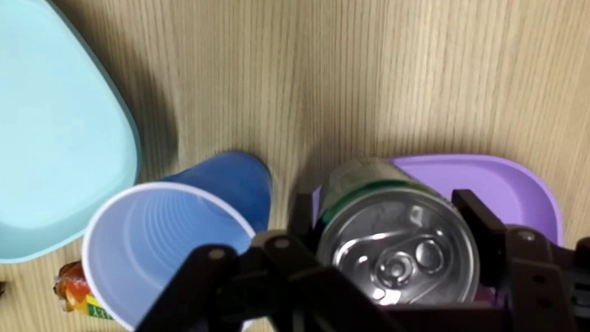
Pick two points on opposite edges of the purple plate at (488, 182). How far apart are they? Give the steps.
True span ≈ 9.9 cm
Edges: (418, 155), (560, 213)
Span in the image = √((560 − 418)² + (213 − 155)²) = 153 px
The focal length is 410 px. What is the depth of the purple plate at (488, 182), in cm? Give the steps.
Distance from the camera = focal length × true span ÷ span in the image = 410 × 9.9 ÷ 153 = 26.5 cm
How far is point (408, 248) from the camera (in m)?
0.143
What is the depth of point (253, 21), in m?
0.272
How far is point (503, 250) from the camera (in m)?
0.126
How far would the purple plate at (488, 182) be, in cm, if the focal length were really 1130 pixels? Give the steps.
Distance from the camera = focal length × true span ÷ span in the image = 1130 × 9.9 ÷ 153 = 73.1 cm
